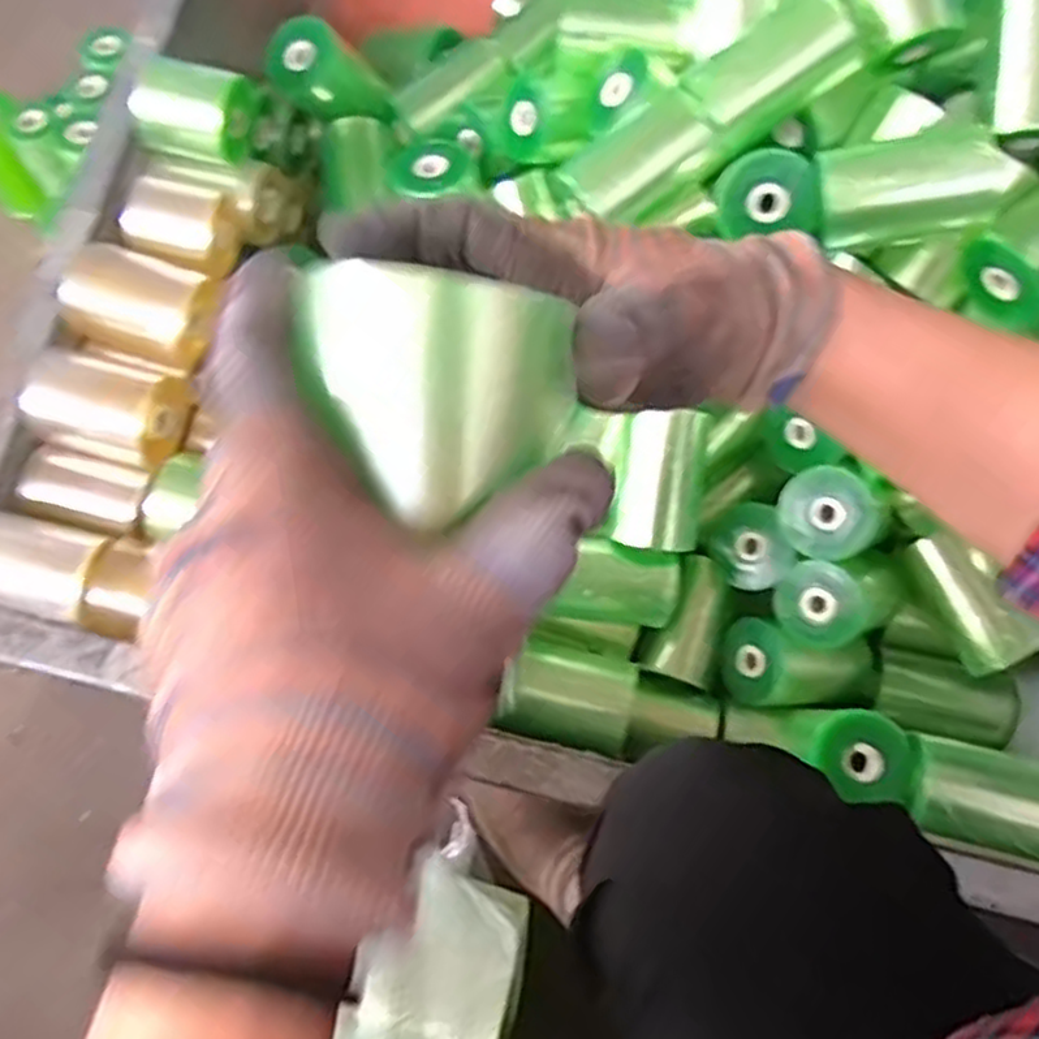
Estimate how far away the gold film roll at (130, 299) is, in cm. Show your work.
Edges: (61, 279), (212, 330)
True size ≈ 11.5 cm
Size in pixels = √((212 − 61)² + (330 − 279)²) = 159 px
Focal length ≈ 890 px
Distance = focal length × true size / size in pixels = 890 × 11.5 / 159 = 64.4 cm
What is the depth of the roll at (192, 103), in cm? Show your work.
Edges: (128, 96), (253, 124)
True size ≈ 9.6 cm
Size in pixels = √((253 − 128)² + (124 − 96)²) = 128 px
Distance = focal length × true size / size in pixels = 890 × 9.6 / 128 = 66.8 cm
